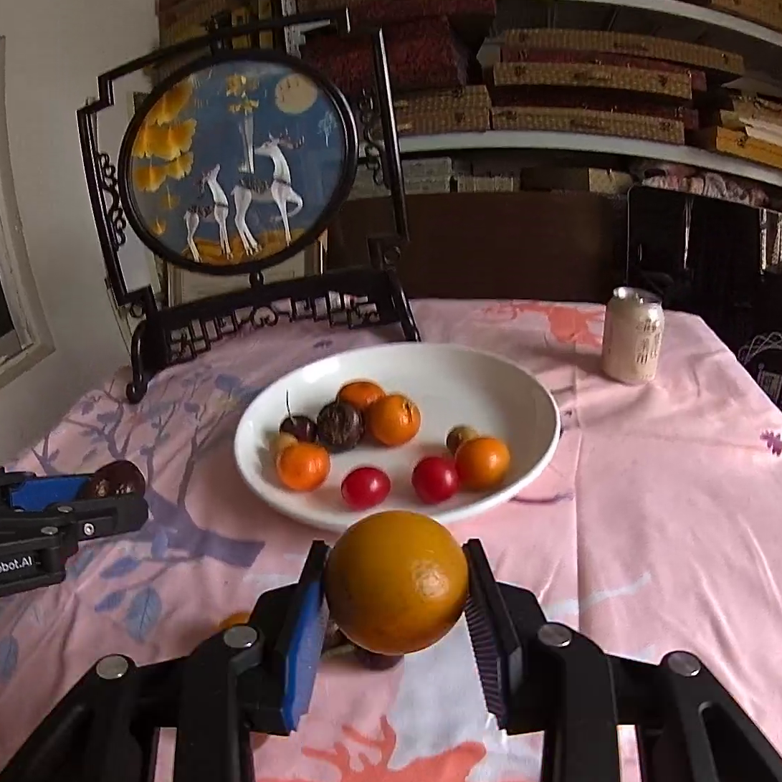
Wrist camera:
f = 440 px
The direct distance between the orange fruit at (394, 570) and the round deer painting at (239, 156) works out to 0.542 m.
The orange fruit at (394, 570) lies at roughly 0.097 m from the camera.
Side to side, the width of the orange fruit at (394, 570) is about 0.034 m.
Seen from the camera, the round deer painting at (239, 156) lies at a depth of 0.434 m.
